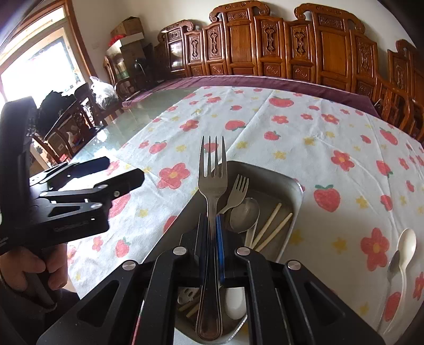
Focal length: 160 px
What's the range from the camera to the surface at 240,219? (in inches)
Approx. 8.6 inches
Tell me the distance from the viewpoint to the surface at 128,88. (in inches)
Approx. 53.1 inches
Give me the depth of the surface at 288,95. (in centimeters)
Approx. 45.4 centimeters
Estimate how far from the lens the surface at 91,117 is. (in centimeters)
Approx. 115.8 centimeters
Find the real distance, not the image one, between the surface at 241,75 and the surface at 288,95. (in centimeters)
Approx. 81.6 centimeters
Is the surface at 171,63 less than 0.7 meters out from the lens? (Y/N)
N
